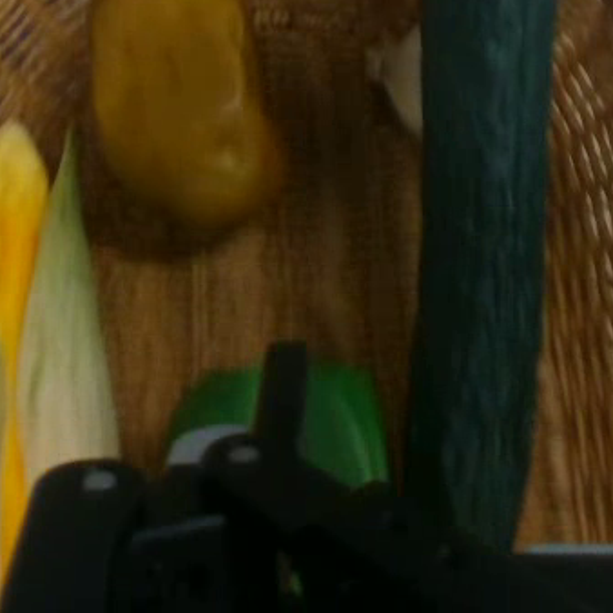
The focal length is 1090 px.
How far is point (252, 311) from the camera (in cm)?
35.4
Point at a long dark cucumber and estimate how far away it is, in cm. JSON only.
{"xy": [486, 104], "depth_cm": 29.1}
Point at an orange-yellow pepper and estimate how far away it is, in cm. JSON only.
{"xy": [176, 97], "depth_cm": 33.1}
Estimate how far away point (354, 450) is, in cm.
31.6
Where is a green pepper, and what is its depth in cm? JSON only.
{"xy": [329, 416], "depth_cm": 31.9}
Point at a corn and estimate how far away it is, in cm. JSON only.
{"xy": [11, 341], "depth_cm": 31.6}
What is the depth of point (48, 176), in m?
0.349
